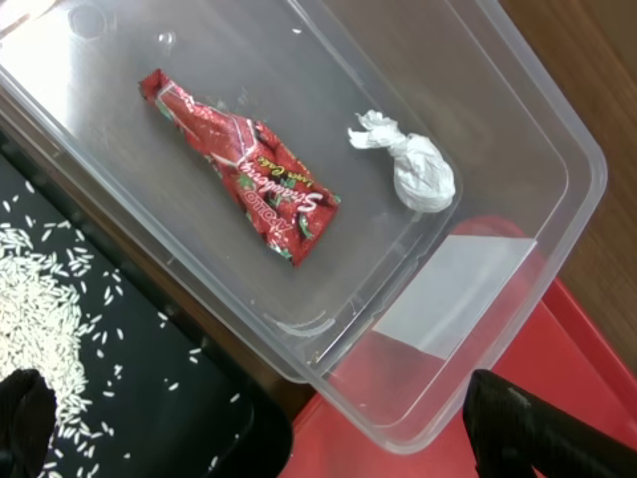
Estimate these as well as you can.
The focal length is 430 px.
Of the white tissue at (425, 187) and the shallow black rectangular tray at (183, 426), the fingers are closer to the shallow black rectangular tray.
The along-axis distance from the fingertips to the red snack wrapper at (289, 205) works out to 0.172 metres.
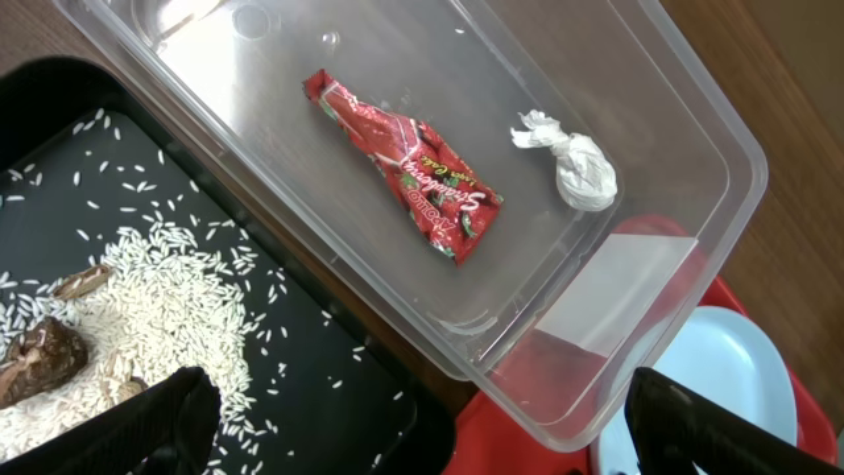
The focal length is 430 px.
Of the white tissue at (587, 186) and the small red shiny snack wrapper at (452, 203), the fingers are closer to the small red shiny snack wrapper.
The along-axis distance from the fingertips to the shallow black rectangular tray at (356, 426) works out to 0.105 metres.
